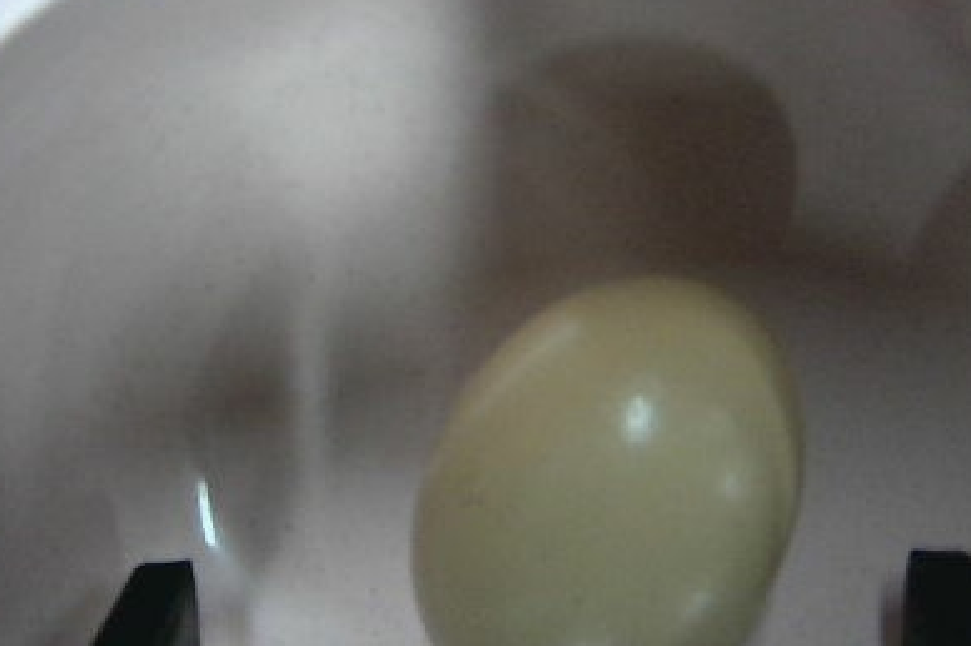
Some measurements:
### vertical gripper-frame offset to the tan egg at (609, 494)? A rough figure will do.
Jog 2 centimeters up.

